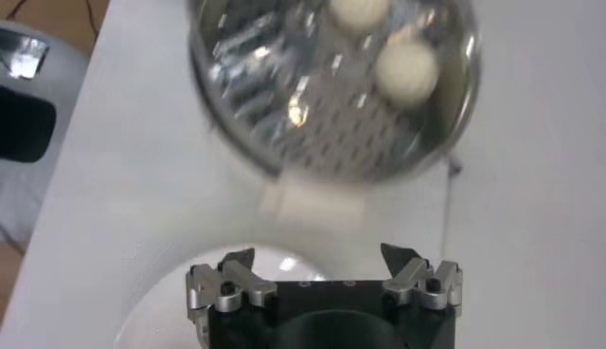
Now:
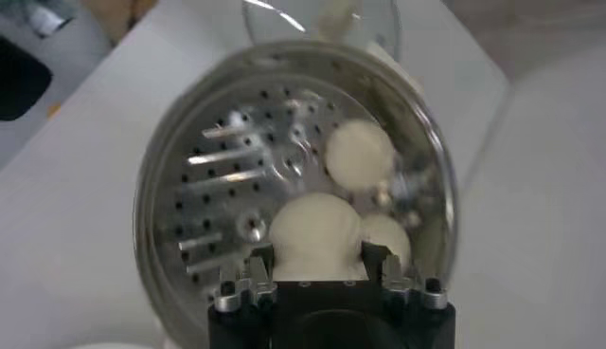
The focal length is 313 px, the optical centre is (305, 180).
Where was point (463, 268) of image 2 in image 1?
[491, 97]
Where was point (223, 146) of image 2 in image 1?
[240, 24]
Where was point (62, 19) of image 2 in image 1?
[38, 58]
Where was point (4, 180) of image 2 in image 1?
[68, 153]
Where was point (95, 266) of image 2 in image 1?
[172, 200]
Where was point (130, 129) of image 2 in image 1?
[150, 77]
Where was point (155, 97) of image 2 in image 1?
[159, 42]
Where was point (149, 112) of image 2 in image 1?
[159, 57]
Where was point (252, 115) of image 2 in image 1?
out of view
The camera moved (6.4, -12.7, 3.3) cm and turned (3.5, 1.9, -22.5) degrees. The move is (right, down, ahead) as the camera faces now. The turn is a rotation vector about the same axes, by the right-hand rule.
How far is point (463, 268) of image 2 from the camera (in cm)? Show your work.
Match in image 1: (491, 97)
Lens distortion: small
With the camera's turn undone = (491, 97) rotated by (-3.5, -1.9, 22.5) degrees = (490, 191)
Disparity in y = 191 - 268 = -77 px
Pixels from centre = 191 - 180 = 11 px
Depth = (focal length * move down - pixels from centre * move ahead) / disparity = (313 * (-12.7) - 11 * 3.3) / (-77) = (-3975.1 - 36.3) / (-77) = -4011.4 / (-77) = 52.1 cm
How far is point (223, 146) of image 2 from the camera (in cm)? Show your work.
Match in image 1: (240, 24)
Lens distortion: small
With the camera's turn undone = (240, 24) rotated by (-3.5, -1.9, 22.5) degrees = (291, 32)
Disparity in y = 32 - 146 = -114 px
Pixels from centre = 32 - 180 = -148 px
Depth = (focal length * move down - pixels from centre * move ahead) / disparity = (313 * (-12.7) - (-148) * 3.3) / (-114) = (-3975.1 - (-488.4)) / (-114) = -3486.7 / (-114) = 30.6 cm
